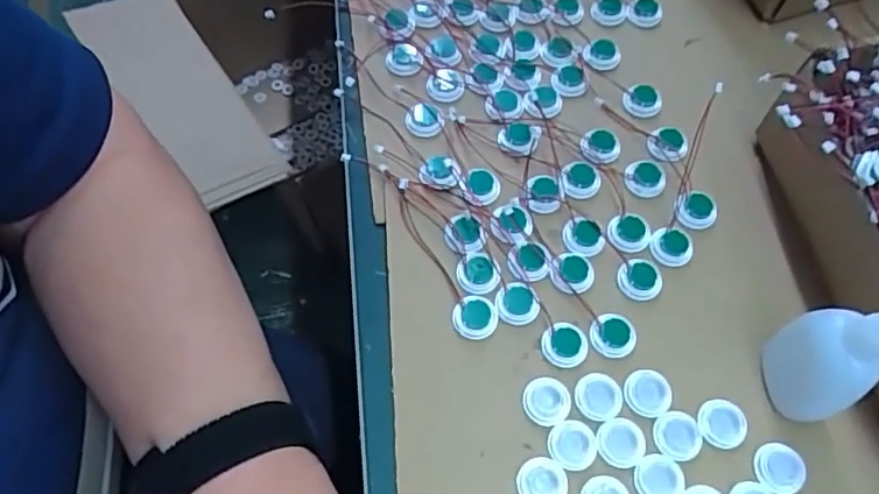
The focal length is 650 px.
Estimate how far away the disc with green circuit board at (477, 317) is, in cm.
33.4
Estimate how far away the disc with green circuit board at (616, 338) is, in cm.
33.1
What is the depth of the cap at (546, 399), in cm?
31.8
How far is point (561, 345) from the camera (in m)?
0.327
